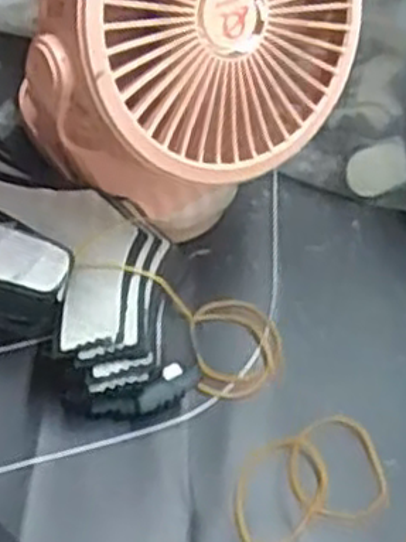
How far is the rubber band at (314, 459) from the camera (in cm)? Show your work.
Edges: (336, 415), (336, 522)
Real size ≈ 4.3 cm
Size in the image = 522 - 415 = 107 px
Focal length ≈ 950 px
Distance = focal length × real size / size in the image = 950 × 4.3 / 107 = 38.2 cm
